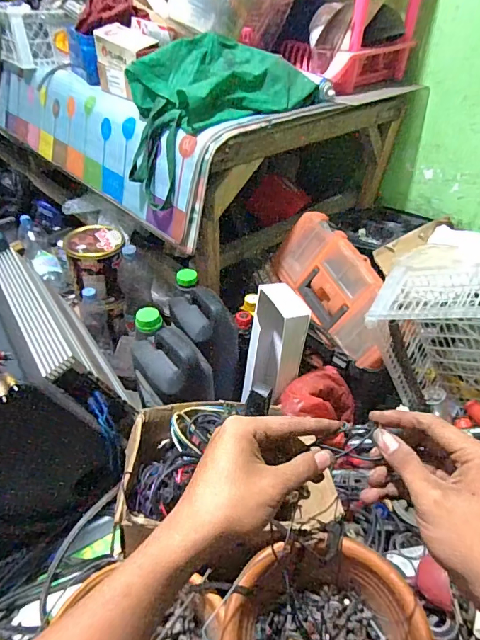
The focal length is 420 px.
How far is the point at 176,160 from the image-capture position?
0.854 meters

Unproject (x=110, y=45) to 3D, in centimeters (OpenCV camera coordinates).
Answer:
(-30.2, -63.7, 97.6)

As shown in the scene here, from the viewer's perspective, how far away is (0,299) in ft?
2.597

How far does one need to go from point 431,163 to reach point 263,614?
119.1 cm

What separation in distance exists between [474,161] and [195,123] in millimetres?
787

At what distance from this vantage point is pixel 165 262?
3.842 ft

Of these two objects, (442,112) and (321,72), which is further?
(442,112)

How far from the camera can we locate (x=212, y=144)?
80.4 cm

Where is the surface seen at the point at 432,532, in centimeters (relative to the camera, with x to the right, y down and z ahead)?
(13.2, 14.6, 28.9)

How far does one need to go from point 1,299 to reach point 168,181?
1.329ft

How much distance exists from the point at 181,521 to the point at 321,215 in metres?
0.861

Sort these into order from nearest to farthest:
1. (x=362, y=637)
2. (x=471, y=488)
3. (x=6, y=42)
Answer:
(x=471, y=488) < (x=362, y=637) < (x=6, y=42)

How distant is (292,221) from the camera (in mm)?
1132

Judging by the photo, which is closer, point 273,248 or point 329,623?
point 329,623

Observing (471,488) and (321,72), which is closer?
(471,488)

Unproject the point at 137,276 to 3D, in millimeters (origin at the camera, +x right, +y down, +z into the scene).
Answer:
(-264, -112, 1083)

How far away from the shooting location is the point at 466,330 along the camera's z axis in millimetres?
825

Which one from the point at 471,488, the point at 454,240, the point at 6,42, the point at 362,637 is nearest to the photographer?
the point at 471,488

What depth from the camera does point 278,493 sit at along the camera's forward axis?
31.4 centimetres

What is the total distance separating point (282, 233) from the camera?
3.694 ft

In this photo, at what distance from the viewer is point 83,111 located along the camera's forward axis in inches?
42.31

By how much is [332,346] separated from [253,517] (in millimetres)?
671

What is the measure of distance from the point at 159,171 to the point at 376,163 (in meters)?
0.695
